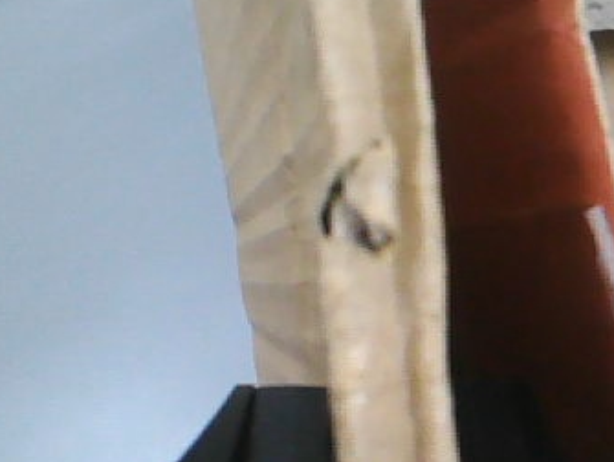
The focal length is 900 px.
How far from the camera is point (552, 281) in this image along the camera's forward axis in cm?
14.3

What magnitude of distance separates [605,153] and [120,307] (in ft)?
3.328

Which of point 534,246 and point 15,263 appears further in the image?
point 15,263

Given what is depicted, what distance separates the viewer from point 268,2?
11.0 cm

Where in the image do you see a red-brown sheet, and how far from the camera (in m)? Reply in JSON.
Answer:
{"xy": [515, 186], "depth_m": 0.148}

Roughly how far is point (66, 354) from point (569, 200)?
1042 mm

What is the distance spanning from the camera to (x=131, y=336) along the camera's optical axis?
1.102 metres

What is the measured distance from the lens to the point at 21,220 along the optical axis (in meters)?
1.109

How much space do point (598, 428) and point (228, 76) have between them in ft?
0.337

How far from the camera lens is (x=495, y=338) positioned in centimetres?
17.0

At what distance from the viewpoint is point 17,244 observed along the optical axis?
1111 mm

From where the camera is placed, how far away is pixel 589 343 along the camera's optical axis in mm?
133

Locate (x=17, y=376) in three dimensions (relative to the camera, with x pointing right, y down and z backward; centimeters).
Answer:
(-34.2, 17.2, -112.1)

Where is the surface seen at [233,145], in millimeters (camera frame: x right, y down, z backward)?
(-17, -20, -213)

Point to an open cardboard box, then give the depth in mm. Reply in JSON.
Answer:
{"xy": [332, 59], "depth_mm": 79}

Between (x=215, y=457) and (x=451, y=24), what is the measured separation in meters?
0.098

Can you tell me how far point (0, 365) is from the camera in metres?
1.122

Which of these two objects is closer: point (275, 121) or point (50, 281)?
point (275, 121)

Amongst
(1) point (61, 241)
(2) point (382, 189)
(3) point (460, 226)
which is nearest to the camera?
(2) point (382, 189)
